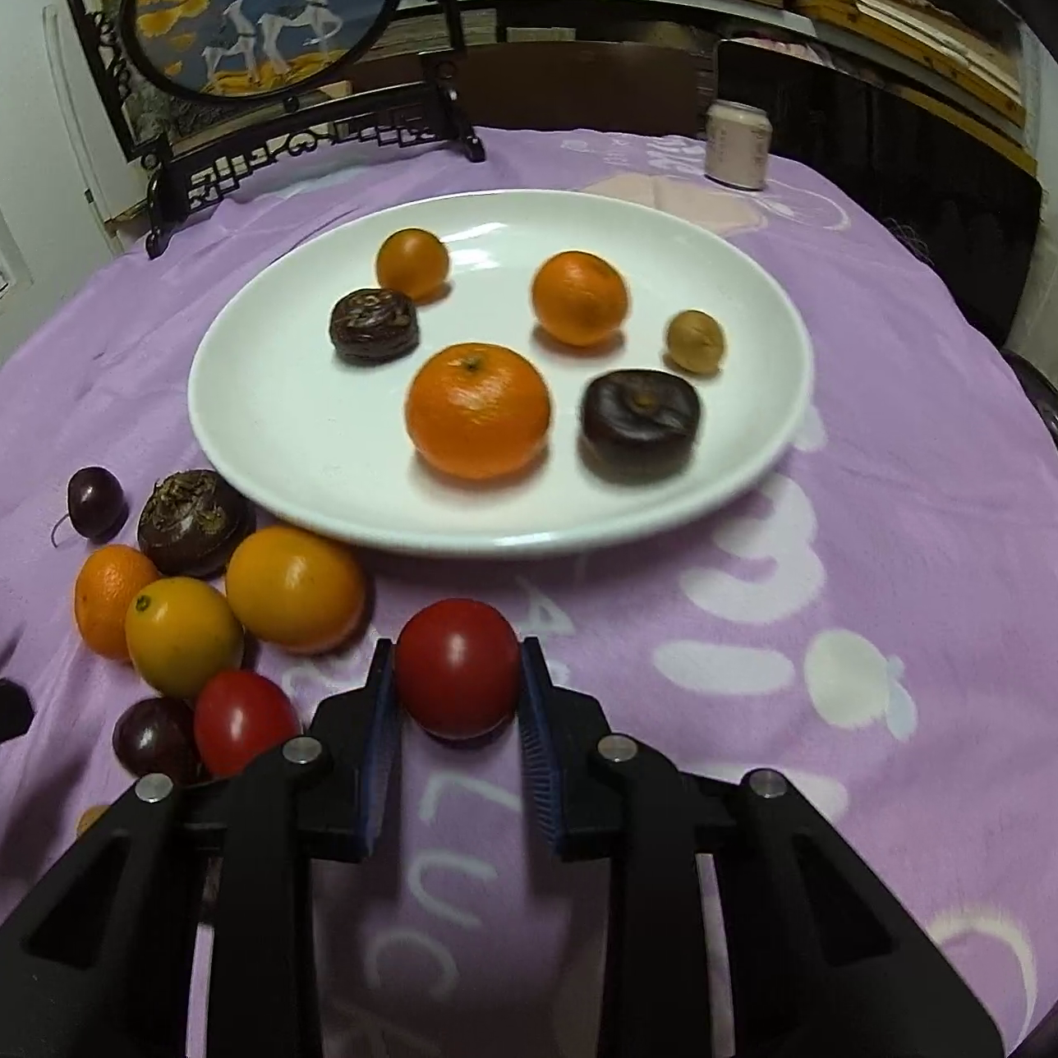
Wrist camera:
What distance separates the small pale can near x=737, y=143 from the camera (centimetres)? 31.9
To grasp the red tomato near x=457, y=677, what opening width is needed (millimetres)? 28
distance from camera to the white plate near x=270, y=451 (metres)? 0.171
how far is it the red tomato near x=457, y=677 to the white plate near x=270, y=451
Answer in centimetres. 11.2
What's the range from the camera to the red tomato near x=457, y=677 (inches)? 4.1
